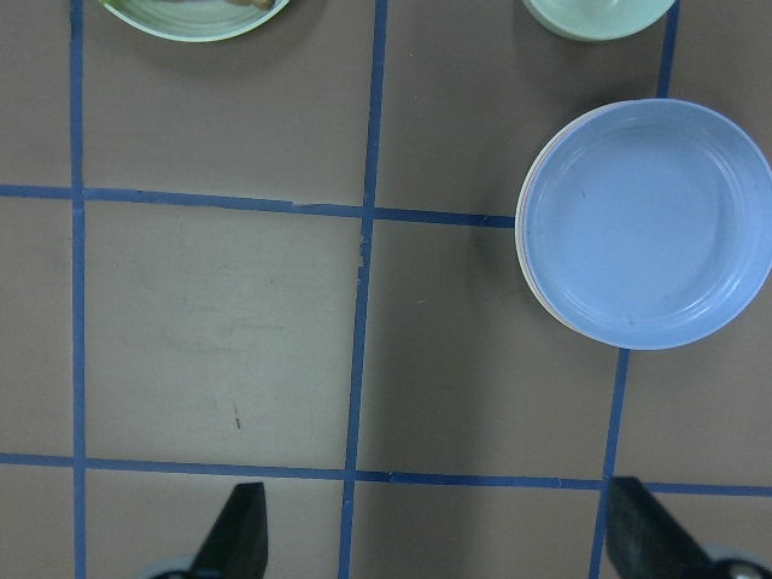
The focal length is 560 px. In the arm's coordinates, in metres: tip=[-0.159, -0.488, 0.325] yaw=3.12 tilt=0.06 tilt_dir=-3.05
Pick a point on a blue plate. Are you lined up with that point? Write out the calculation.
Blue plate: pixel (644, 217)
Going straight down, the gripper lands at: (385, 317)
Error right in the image ≈ 0.225 m
Error up in the image ≈ 0.081 m
Image right, in the arm's axes = (cos(yaw), sin(yaw)) = (cos(3.12), sin(3.12)) = (-1.000, 0.022)
Image up, in the arm's axes = (-sin(yaw), cos(yaw)) = (-0.022, -1.000)
Move = error right × image right + error up × image up = 0.225 × (-1.000, 0.022) + 0.081 × (-0.022, -1.000) = (-0.227, -0.076) m
Target = tip + move = (-0.159, -0.488) + (-0.227, -0.076) = (-0.386, -0.564) m
Distance to move = √((-0.227)² + (-0.076)²) = 0.239 m
Lined up (within 0.02 m)? 0.239 ≥ 0.02, so no
